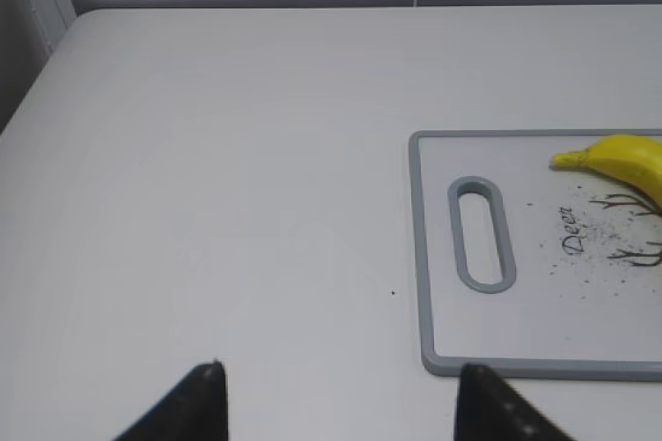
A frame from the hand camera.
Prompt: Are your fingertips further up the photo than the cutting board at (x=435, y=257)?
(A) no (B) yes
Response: A

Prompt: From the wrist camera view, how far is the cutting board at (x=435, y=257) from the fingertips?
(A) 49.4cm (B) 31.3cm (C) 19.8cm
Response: B

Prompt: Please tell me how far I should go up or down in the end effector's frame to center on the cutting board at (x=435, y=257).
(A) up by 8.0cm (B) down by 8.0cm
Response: B

